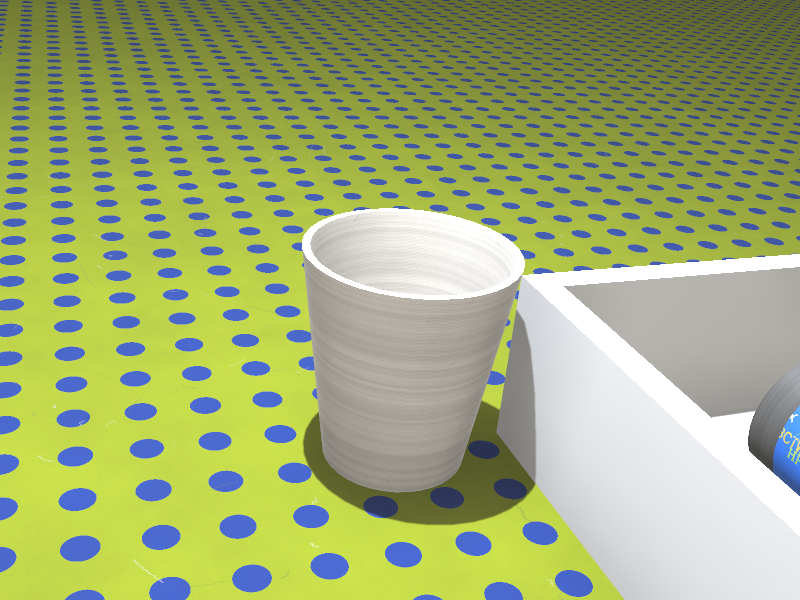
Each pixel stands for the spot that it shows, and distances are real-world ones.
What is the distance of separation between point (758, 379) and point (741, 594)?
0.19m

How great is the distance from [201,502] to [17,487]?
2.66 inches

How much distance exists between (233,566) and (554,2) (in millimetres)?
1372

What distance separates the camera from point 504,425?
406 millimetres

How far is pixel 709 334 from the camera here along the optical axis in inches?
16.34

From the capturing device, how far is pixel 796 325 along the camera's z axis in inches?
17.00

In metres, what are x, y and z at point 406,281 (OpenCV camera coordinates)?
(0.003, -0.008, 0.400)

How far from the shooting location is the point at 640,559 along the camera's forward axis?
1.043ft

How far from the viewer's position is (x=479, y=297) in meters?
0.33

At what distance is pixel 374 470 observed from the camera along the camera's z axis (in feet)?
1.20

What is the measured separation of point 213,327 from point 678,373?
0.22m

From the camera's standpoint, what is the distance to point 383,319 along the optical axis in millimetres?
326

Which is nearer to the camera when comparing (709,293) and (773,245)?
(709,293)

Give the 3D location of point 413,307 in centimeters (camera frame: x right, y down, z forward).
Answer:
(0.5, 0.3, 32.1)

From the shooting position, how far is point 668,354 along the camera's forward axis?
41.2 cm

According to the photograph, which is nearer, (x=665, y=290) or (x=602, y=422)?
(x=602, y=422)

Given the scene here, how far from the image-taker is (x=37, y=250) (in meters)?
0.54

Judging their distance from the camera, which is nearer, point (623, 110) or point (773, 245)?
point (773, 245)

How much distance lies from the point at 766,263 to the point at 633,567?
162 mm

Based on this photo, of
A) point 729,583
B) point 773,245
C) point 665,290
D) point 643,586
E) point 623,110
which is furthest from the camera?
point 623,110

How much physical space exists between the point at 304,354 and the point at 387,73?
0.59 metres

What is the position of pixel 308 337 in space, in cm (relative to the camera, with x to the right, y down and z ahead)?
(-4.5, 1.9, 47.4)

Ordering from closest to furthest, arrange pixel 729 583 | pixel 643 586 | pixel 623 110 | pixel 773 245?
pixel 729 583
pixel 643 586
pixel 773 245
pixel 623 110
